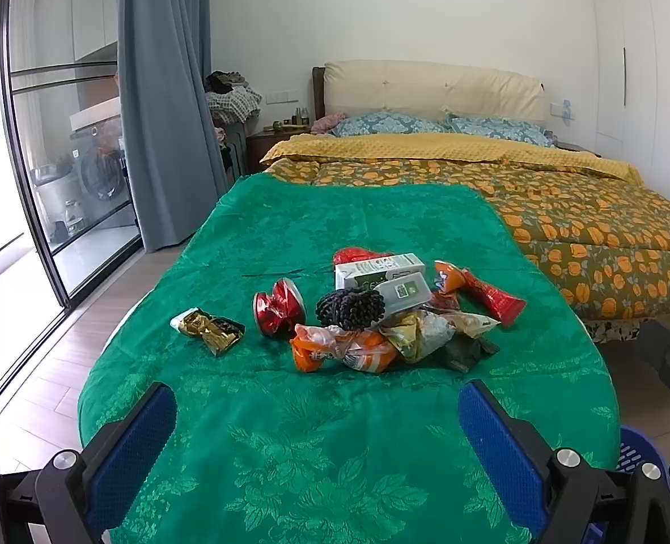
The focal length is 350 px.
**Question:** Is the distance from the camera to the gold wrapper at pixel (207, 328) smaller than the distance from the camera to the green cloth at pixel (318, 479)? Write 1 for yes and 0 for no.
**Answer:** 0

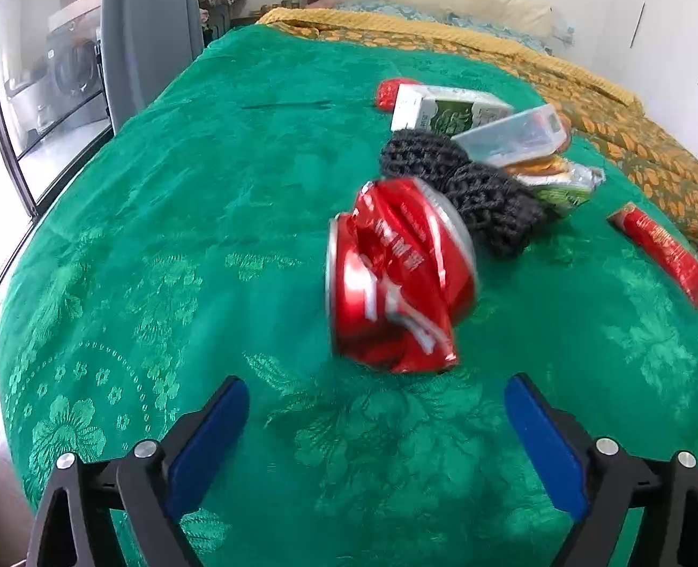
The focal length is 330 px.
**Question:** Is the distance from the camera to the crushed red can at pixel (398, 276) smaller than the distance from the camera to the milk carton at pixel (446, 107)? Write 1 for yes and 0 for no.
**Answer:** 1

